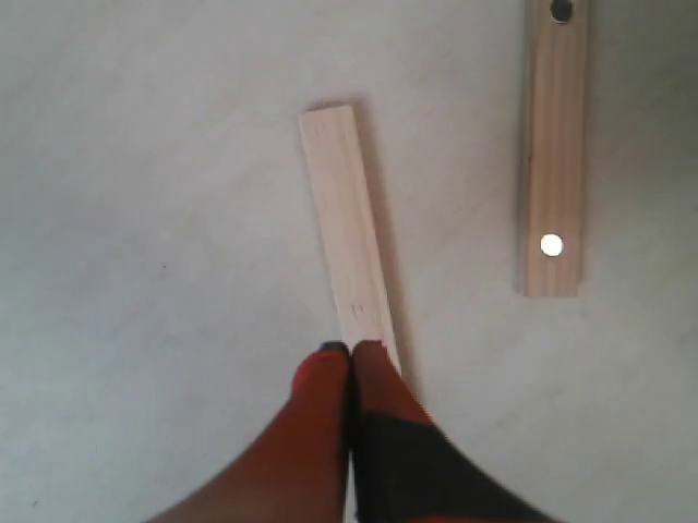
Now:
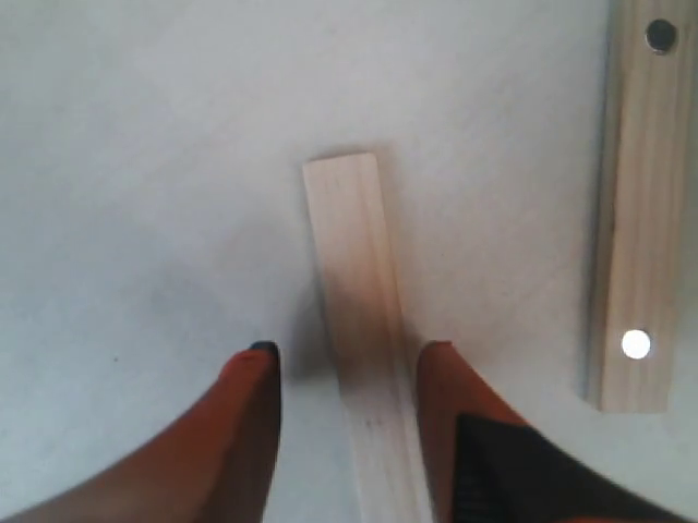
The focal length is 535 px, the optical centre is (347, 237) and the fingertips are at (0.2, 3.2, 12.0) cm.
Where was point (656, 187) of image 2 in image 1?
[562, 128]
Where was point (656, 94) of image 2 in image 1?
[558, 55]
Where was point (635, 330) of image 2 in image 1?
[550, 234]
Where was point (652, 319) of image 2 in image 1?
[563, 226]
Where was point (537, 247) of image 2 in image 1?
[476, 175]
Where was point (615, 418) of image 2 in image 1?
[538, 303]
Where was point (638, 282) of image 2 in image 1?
[551, 198]
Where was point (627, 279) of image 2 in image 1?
[543, 196]
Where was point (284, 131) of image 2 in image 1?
[284, 90]
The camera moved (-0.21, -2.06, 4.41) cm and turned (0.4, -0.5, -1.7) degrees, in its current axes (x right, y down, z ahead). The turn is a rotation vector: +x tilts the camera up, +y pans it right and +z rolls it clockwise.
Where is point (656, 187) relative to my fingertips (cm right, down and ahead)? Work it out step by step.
Same point in image 1: (562, 128)
Lens distortion: small
Without the rotation = (562, 128) rotated by (-0.4, 0.5, 1.7) degrees = (570, 138)
Disparity in x = 570 - 656 = -86 px
Pixels from centre = 570 - 347 = 223 px
Depth = (focal length × move right - pixels from centre × move ahead) / disparity = (535 × (-0.21) - 223 × 4.41) / (-86) = (-112.35 - 983.43) / (-86) = -1095.78 / (-86) = 12.7 cm
Right of the camera = (x - centre x) × depth / focal length = (656 - 347) × 12.7 / 535 = 7.3 cm
Down from the camera = (y - centre y) × depth / focal length = (187 - 237) × 12.7 / 535 = -1.2 cm
Offset = (right, down, depth) - fingertips = (7.3, -1.2, 12.7) - (0.2, 3.2, 12.0) = (7.1, -4.4, 0.7) cm
Between the fingers? no
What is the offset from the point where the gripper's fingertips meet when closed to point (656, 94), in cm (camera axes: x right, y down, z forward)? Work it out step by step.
Same point in image 1: (558, 55)
Lens distortion: small
Without the rotation = (558, 55) rotated by (-0.4, 0.5, 1.7) degrees = (568, 65)
Disparity in x = 568 - 656 = -88 px
Pixels from centre = 568 - 347 = 221 px
Depth = (focal length × move right - pixels from centre × move ahead) / disparity = (535 × (-0.21) - 221 × 4.41) / (-88) = (-112.35 - 974.61) / (-88) = -1086.96 / (-88) = 12.4 cm
Right of the camera = (x - centre x) × depth / focal length = (656 - 347) × 12.4 / 535 = 7.2 cm
Down from the camera = (y - centre y) × depth / focal length = (94 - 237) × 12.4 / 535 = -3.3 cm
Offset = (right, down, depth) - fingertips = (7.2, -3.3, 12.4) - (0.2, 3.2, 12.0) = (7.0, -6.5, 0.4) cm
Between the fingers? no
